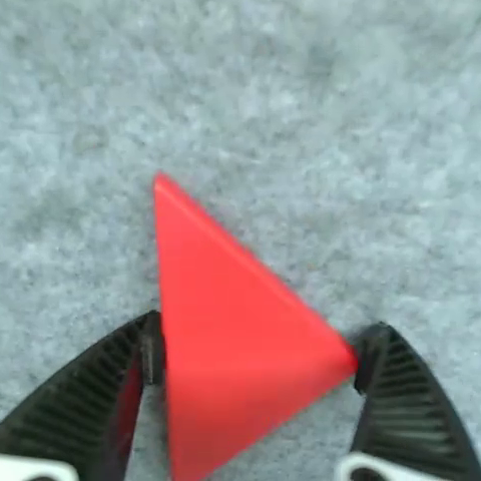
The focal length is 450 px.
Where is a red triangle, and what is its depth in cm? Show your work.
Position in the image: (254, 356)
Edge pixels: (164, 328), (321, 318)
Span in pixels = sqrt((321 - 164)^2 + (328 - 318)^2) = 157 px
Actual span ≈ 3.7 cm
Depth = focal length * actual span / span in pixels = 450 * 3.7 / 157 = 10.6 cm
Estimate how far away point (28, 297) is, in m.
0.113
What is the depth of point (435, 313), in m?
0.113
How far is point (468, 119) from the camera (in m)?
0.093
